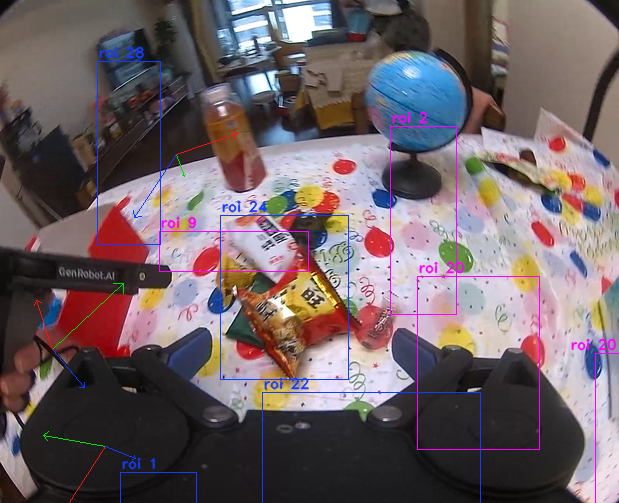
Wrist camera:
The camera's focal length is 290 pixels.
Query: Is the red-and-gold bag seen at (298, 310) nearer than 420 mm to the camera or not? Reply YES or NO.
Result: YES
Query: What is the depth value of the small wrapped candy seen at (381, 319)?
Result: approx. 279 mm
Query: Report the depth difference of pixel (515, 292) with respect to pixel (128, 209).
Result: approx. -273 mm
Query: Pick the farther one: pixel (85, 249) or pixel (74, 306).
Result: pixel (85, 249)
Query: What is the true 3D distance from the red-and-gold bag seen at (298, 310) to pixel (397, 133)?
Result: approx. 245 mm
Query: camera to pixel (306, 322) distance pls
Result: approx. 255 mm
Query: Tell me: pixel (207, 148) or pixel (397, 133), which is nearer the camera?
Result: pixel (397, 133)
